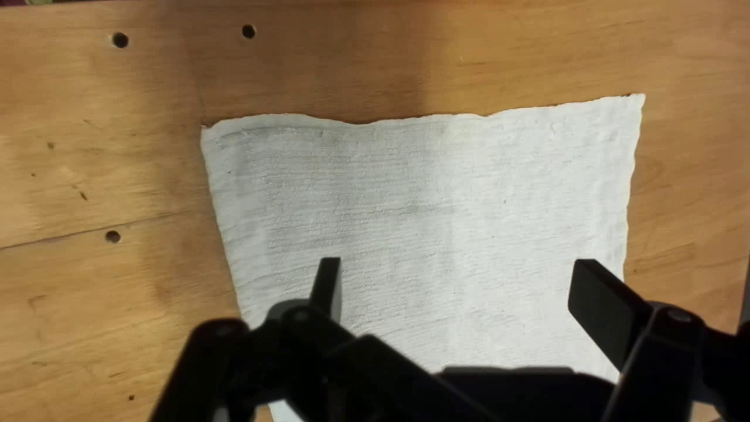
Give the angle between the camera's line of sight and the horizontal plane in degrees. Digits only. 66
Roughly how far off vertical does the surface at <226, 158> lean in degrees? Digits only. 85
